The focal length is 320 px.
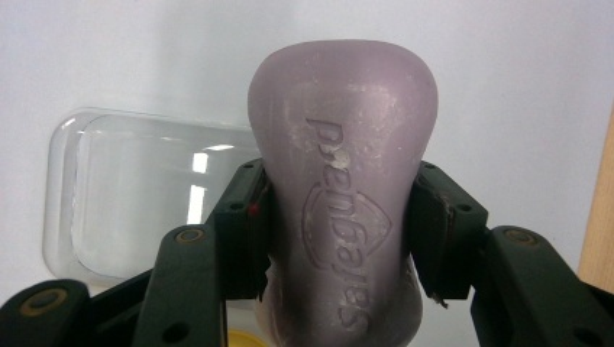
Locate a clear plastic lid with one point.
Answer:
[145, 195]

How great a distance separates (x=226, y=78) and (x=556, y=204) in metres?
0.184

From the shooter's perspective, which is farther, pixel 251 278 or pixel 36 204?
pixel 36 204

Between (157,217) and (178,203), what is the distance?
0.016m

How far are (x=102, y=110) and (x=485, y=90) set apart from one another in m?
0.206

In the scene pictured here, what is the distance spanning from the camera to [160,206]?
17.6cm

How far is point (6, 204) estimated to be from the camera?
0.600 feet

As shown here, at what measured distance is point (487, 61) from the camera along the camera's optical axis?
15.8 cm

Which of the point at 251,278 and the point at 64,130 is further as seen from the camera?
the point at 64,130

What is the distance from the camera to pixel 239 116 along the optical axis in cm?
16.9

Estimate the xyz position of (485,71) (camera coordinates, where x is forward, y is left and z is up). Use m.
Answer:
(0.158, -0.091, 0.052)

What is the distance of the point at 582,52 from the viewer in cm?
15.4

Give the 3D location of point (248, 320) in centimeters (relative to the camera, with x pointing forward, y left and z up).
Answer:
(17.5, 3.3, -8.2)

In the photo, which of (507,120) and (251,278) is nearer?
(251,278)

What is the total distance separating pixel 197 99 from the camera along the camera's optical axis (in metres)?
0.170

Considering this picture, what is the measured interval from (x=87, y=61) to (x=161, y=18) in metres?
0.049

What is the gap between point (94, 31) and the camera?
0.172m

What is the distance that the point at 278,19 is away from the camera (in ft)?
0.539
